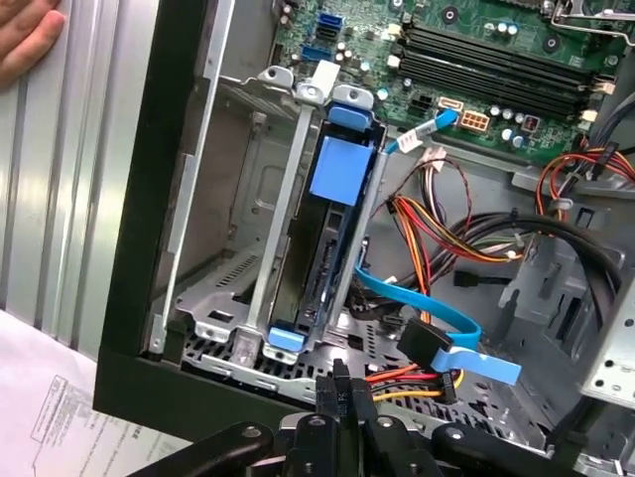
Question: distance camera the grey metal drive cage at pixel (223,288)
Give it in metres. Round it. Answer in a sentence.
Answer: The grey metal drive cage at pixel (223,288) appears at a camera distance of 0.23 metres.

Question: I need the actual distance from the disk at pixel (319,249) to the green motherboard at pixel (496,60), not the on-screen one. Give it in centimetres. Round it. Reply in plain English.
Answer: Straight-line distance, the disk at pixel (319,249) to the green motherboard at pixel (496,60): 21 centimetres.

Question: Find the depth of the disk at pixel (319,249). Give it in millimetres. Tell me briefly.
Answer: The depth of the disk at pixel (319,249) is 183 millimetres.

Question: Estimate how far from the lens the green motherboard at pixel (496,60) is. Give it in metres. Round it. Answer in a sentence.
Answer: Seen from the camera, the green motherboard at pixel (496,60) lies at a depth of 0.28 metres.

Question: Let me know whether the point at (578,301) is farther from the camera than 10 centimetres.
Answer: yep

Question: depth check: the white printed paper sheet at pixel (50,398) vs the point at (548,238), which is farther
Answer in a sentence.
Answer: From the camera's viewpoint, the farther of the white printed paper sheet at pixel (50,398) and the point at (548,238) is the white printed paper sheet at pixel (50,398).

